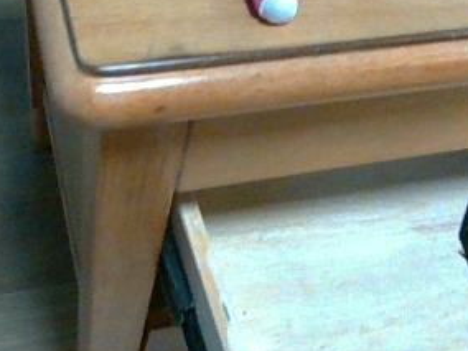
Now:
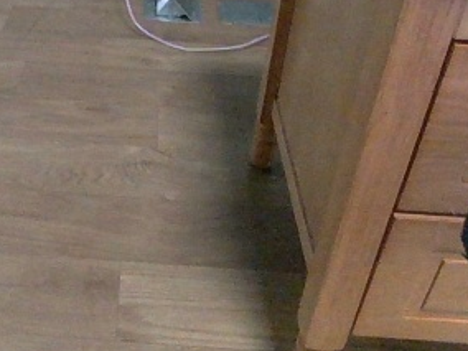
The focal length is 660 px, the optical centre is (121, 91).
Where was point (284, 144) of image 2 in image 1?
[55, 146]
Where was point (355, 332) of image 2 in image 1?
out of view
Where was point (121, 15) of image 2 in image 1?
out of view
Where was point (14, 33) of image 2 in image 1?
out of view
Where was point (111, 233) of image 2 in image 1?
out of view
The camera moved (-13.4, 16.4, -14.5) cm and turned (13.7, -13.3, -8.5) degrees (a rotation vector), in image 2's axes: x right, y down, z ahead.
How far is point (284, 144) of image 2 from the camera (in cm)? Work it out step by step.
Match in image 1: (55, 146)
Lens distortion: small
Corrected for the turn = (55, 146) rotated by (-13.7, 13.3, 8.5) degrees = (190, 312)
Shift in y = 312 - 144 = 168 px
Pixels from centre = 312 - 91 = 221 px
Depth = (focal length * move down - pixels from centre * move ahead) / shift = (660 * 16.4 - 221 * (-14.5)) / 168 = (10824 - (-3204.5)) / 168 = 14028.5 / 168 = 83.5 cm
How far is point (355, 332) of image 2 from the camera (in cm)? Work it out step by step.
Match in image 1: out of view, so can't triangulate
Estimated depth ~ 59.9 cm
